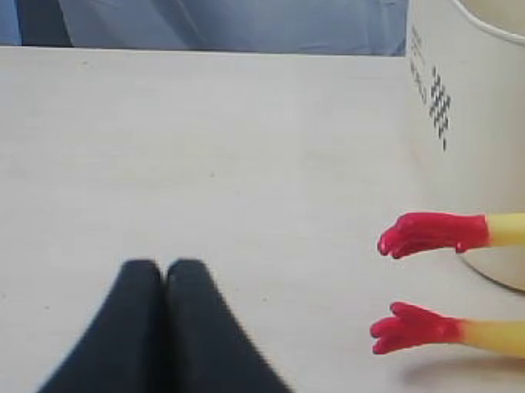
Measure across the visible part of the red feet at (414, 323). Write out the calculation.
Physical span: about 3.9 cm
Opposite edges: (371, 331), (451, 317)
Apparent span = sqrt((451 - 371)^2 + (331 - 317)^2) = 81 px
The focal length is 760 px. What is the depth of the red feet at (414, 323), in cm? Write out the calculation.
Depth = focal length * physical span / apparent span = 760 * 3.9 / 81 = 36.6 cm
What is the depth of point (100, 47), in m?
1.025
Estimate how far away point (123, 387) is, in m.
0.080
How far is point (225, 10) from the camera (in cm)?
88.7
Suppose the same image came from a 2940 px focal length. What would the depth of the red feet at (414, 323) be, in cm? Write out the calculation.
Depth = focal length * physical span / apparent span = 2940 * 3.9 / 81 = 141.6 cm
